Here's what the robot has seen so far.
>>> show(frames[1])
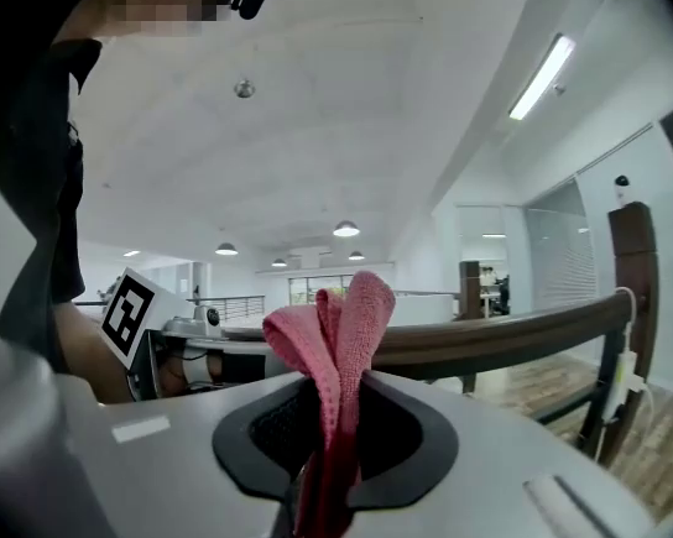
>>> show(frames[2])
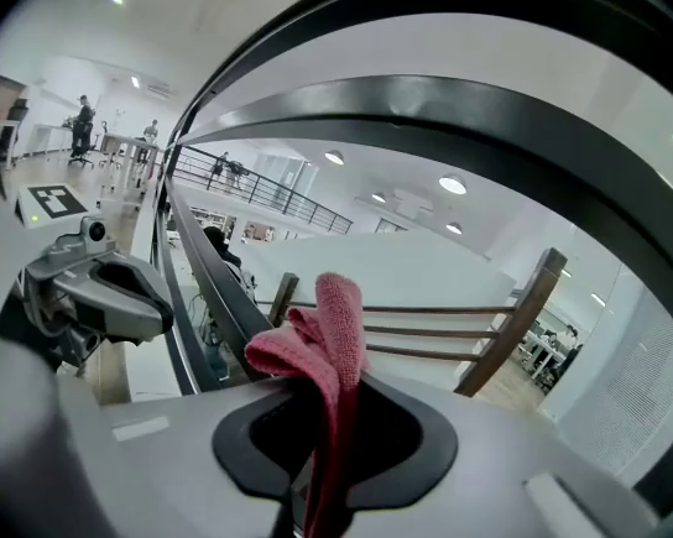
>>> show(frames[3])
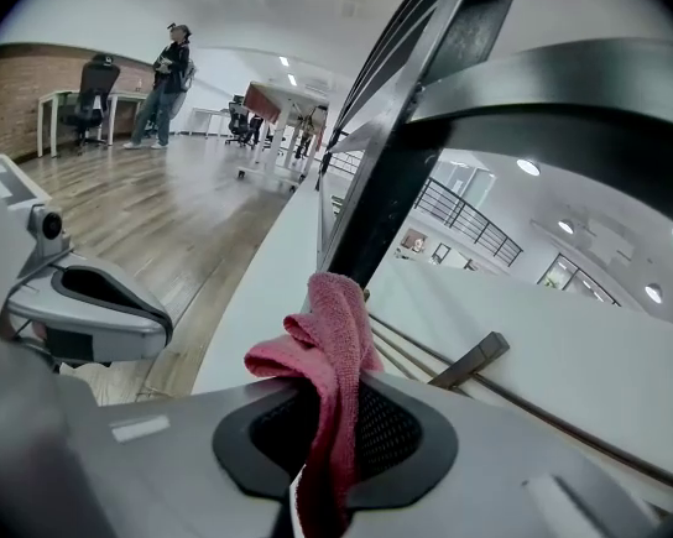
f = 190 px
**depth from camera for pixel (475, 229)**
4.40 m

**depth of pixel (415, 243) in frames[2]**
1.25 m

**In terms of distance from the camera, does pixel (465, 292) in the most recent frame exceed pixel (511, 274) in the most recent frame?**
No

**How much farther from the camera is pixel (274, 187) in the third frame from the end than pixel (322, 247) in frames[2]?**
1.82 m

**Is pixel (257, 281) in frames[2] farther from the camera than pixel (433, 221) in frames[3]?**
No

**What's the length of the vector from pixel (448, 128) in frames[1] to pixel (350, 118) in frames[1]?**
1.65 m

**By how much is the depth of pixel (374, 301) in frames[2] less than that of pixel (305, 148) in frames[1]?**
1.34 m

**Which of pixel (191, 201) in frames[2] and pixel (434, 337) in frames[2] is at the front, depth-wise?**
Pixel (434, 337) in frames[2]

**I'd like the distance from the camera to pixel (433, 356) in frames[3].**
1.40 m

